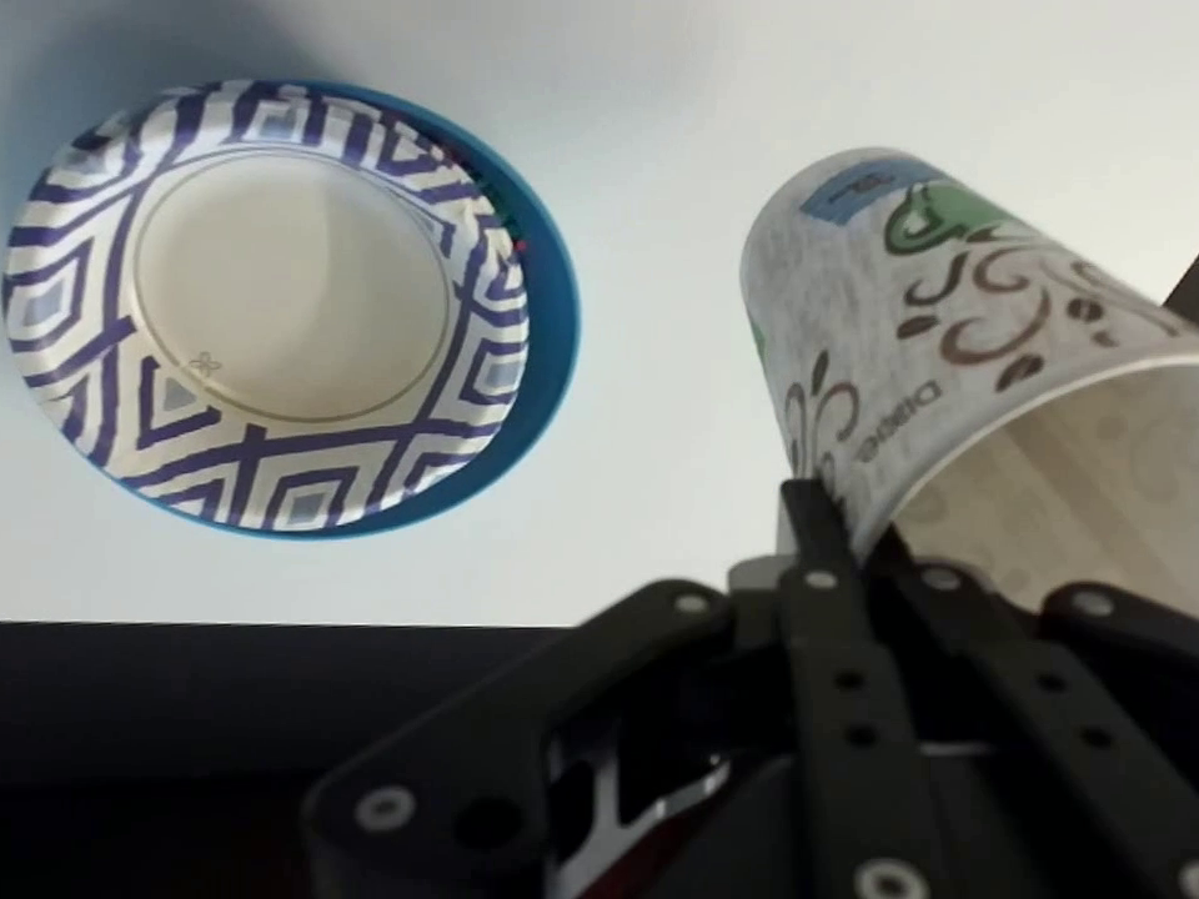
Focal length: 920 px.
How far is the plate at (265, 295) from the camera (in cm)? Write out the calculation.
Actual span ≈ 15.0 cm
Edge pixels: (78, 450), (477, 178)
Span in the image = √((477 - 78)² + (450 - 178)²) = 483 px
Distance from the camera = focal length · actual span / span in the image = 920 · 15.0 / 483 = 28.6 cm
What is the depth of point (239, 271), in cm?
30.2
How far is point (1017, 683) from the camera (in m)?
0.097
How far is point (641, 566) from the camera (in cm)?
51.8
